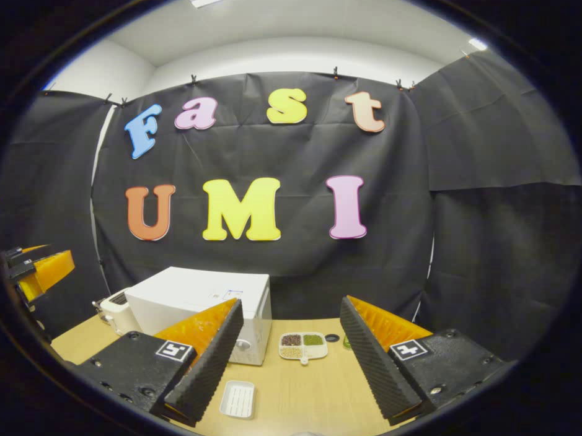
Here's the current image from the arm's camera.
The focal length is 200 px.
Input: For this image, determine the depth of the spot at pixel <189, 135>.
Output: From where the picture was taken, the spot at pixel <189, 135> is about 79.7 centimetres away.
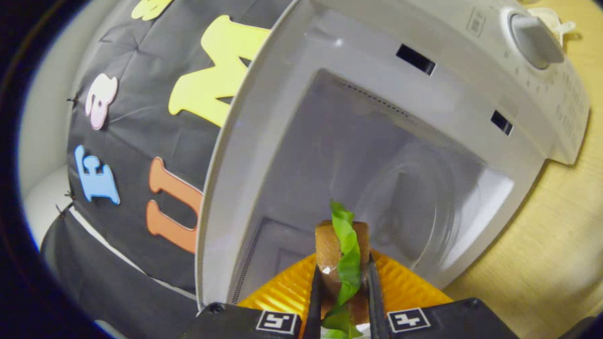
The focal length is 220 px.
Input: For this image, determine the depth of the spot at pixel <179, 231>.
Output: From where the picture was taken, the spot at pixel <179, 231> is about 61.3 centimetres away.
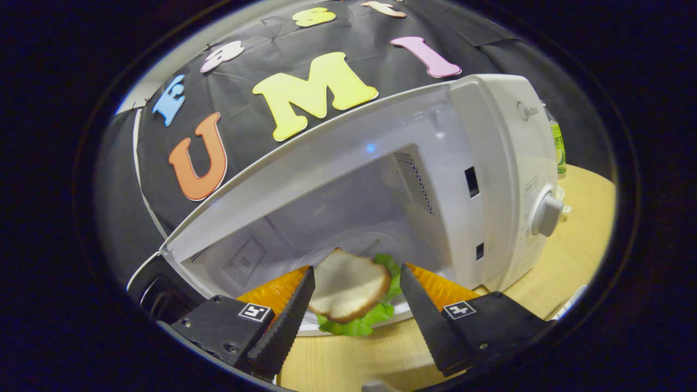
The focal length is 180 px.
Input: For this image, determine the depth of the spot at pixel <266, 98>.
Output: From where the picture was taken, the spot at pixel <266, 98> is about 42.1 centimetres away.
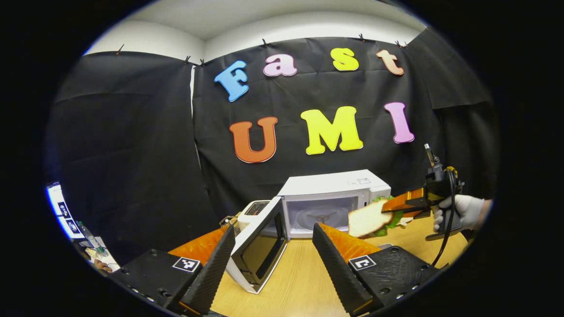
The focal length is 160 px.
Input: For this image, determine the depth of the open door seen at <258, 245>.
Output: From where the picture was taken, the open door seen at <258, 245> is about 32.6 centimetres away.
